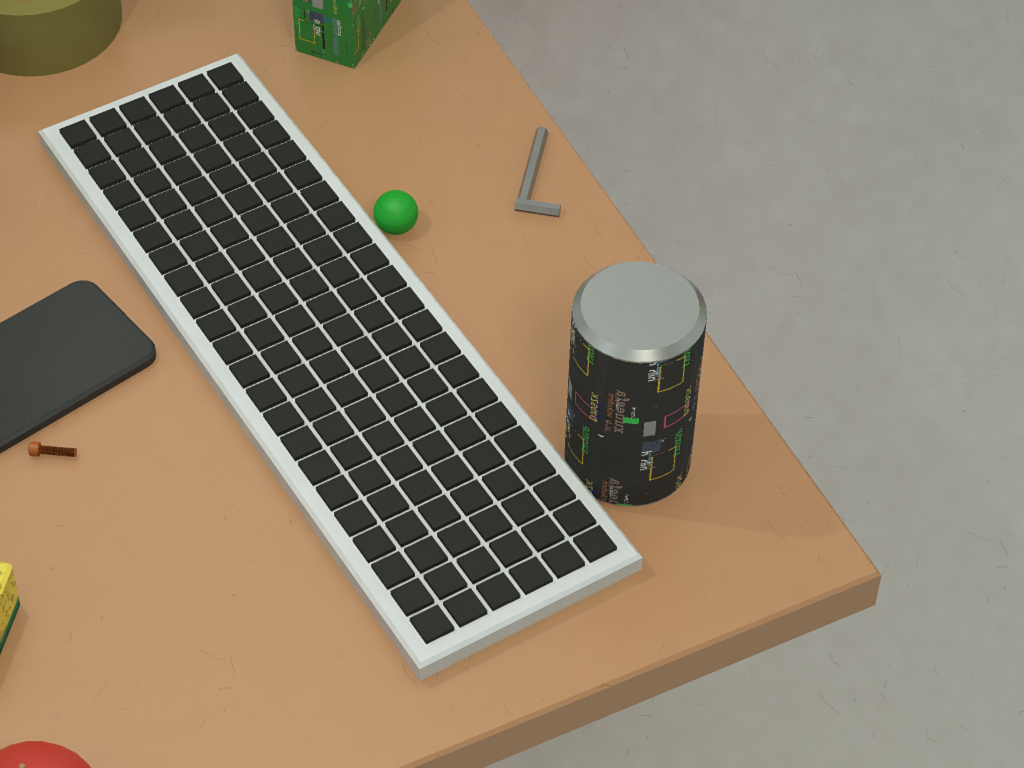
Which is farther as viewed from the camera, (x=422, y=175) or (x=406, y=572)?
(x=422, y=175)

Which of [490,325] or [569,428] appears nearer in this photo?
[569,428]

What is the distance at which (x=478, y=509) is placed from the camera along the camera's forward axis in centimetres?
130.0

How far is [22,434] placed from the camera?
133.9 cm

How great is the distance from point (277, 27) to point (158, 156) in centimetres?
14.3

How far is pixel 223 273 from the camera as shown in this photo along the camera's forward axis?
4.594 ft

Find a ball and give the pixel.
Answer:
(395, 212)

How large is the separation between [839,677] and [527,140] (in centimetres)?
88.1

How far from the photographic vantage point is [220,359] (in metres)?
1.364

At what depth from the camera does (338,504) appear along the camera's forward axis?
1.299 meters

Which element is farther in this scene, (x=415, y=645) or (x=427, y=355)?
(x=427, y=355)

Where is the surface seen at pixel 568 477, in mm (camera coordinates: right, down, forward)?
(29, 48, 1316)

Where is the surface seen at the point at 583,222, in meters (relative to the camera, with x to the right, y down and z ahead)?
(0.041, -0.092, 1.453)

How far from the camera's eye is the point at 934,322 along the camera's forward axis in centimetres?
250.2

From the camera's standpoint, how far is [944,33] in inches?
109.23

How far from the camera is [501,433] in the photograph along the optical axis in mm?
1334

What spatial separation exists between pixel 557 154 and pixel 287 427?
0.264 m

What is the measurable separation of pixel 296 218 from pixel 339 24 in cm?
14.3

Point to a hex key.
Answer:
(530, 180)
